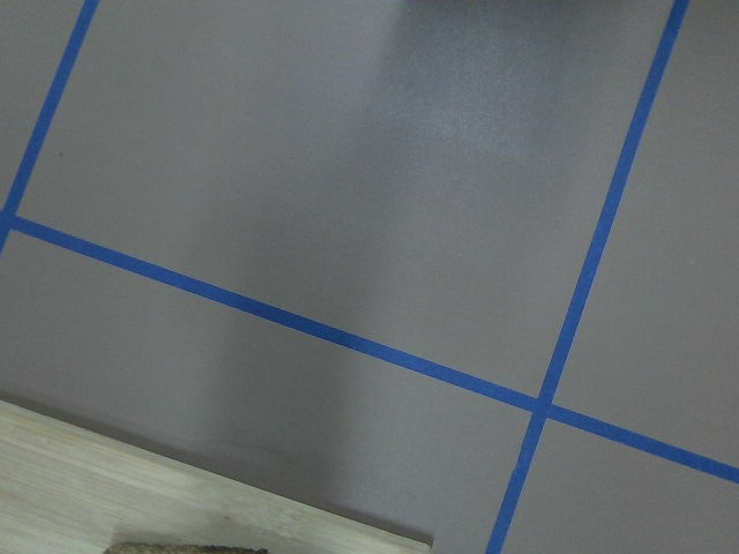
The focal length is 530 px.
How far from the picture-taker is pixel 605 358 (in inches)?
14.65

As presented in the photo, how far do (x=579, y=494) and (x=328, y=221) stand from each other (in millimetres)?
258

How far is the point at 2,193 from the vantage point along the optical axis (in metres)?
0.38

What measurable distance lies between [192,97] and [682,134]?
351 mm

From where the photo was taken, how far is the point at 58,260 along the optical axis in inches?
14.91

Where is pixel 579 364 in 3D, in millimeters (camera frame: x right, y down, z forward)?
(145, 62, 372)

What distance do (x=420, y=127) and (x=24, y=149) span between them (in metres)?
0.28

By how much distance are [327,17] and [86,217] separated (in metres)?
0.23

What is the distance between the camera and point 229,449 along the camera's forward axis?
371 mm

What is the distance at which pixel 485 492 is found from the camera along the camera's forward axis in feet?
1.21

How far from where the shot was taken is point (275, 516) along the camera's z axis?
0.35 m

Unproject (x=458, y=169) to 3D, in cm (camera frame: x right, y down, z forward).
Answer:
(6.3, -7.6, 37.9)

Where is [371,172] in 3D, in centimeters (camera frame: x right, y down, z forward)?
(0.0, -7.3, 38.0)

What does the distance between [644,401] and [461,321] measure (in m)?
0.14

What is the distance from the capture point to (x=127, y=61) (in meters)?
0.39

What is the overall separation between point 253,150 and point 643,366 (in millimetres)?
314

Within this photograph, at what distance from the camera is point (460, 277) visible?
1.232 feet

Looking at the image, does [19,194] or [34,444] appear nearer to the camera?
[34,444]

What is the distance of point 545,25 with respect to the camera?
384 millimetres
